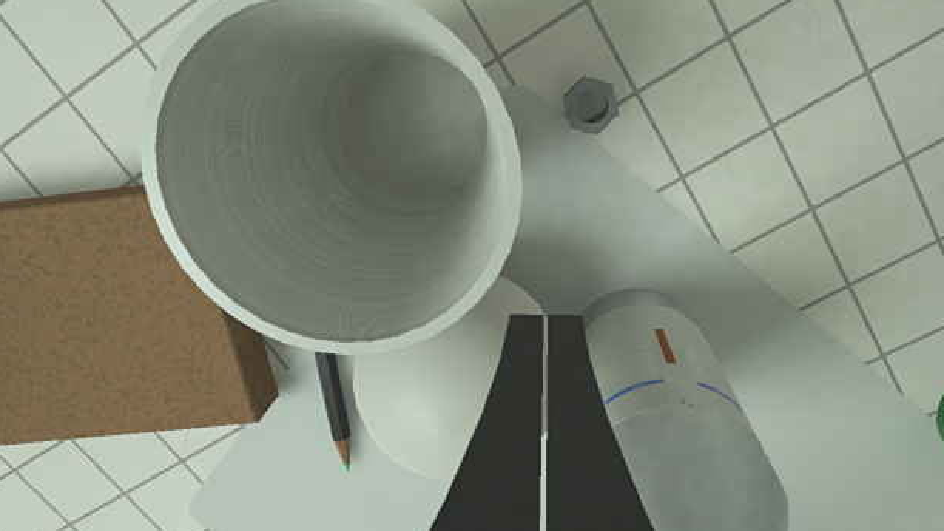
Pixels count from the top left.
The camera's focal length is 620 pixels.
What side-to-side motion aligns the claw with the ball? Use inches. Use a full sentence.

The lateral move that lines the hand up with the ball is 1.1 inches to the left.

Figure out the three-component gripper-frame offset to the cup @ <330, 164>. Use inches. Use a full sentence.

The arm brings its fingertips to the cup @ <330, 164> by translating the gripper 2.7 inches to the left, 0.8 inches up and 3.1 inches forward.

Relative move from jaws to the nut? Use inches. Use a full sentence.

Seen from the gripper's frame, the fingertips reach the nut by moving 0.7 inches to the right, 1.2 inches up and 3.5 inches forward.

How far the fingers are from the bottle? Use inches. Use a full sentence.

The distance from the fingertips to the bottle is 1.7 inches.

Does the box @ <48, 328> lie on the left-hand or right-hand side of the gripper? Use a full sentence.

Horizontally, the box is offset from the gripper to the left.

